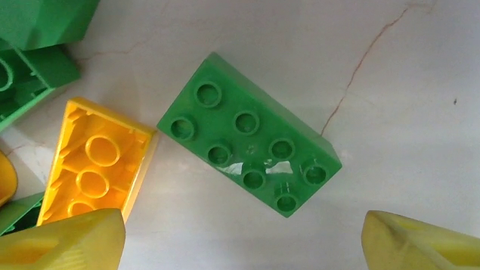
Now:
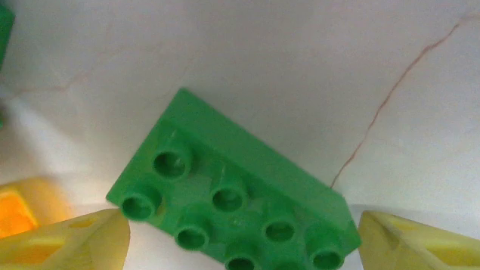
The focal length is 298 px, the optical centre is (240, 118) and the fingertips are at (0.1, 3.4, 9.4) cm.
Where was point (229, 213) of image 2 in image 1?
[245, 135]
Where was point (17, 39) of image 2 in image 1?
[98, 15]
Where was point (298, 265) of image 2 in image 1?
[295, 183]
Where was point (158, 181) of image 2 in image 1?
[197, 111]
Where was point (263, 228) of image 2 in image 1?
[270, 147]
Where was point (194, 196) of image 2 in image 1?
[220, 125]
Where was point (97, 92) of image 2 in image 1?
[151, 54]
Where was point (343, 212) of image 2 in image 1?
[330, 150]
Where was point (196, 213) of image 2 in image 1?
[222, 138]
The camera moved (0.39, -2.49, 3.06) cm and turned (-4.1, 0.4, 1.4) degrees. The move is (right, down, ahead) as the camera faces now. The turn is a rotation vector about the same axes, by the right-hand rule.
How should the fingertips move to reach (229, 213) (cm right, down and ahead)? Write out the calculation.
In image 1: (245, 135)
Lens distortion: small
Without the rotation = (245, 135) rotated by (4.1, -0.4, -1.4) degrees = (243, 114)
Parallax in y = 114 − 213 = -99 px
Pixels from centre = 114 − 118 = -4 px
Depth = (focal length × move down − pixels from centre × move ahead) ÷ parallax = (298 × (-2.49) − (-4) × 3.06) ÷ (-99) = (-742.02 − (-12.24)) ÷ (-99) = -729.78 ÷ (-99) = 7.4 cm
Right of the camera = (x − centre x) × depth ÷ focal length = (229 − 240) × 7.4 ÷ 298 = -0.3 cm
Down from the camera = (y − centre y) × depth ÷ focal length = (213 − 118) × 7.4 ÷ 298 = 2.4 cm
Offset = (right, down, depth) − fingertips = (-0.3, 2.4, 7.4) − (0.1, 3.4, 9.4) = (-0.4, -1.0, -2.0) cm
Between the fingers? maybe
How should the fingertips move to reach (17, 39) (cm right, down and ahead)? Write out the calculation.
In image 1: (98, 15)
Lens distortion: small
Without the rotation = (98, 15) rotated by (4.1, -0.4, -1.4) degrees = (89, -6)
Parallax in x = 89 − 17 = 72 px
Pixels from centre = 89 − 240 = -151 px
Depth = (focal length × move right − pixels from centre × move ahead) ÷ parallax = (298 × 0.39 − (-151) × 3.06) ÷ 72 = (116.22 − (-462.06)) ÷ 72 = 578.28 ÷ 72 = 8.0 cm
Right of the camera = (x − centre x) × depth ÷ focal length = (17 − 240) × 8.0 ÷ 298 = -6.0 cm
Down from the camera = (y − centre y) × depth ÷ focal length = (39 − 118) × 8.0 ÷ 298 = -2.1 cm
Offset = (right, down, depth) − fingertips = (-6.0, -2.1, 8.0) − (0.1, 3.4, 9.4) = (-6.1, -5.5, -1.4) cm
Between the fingers? no
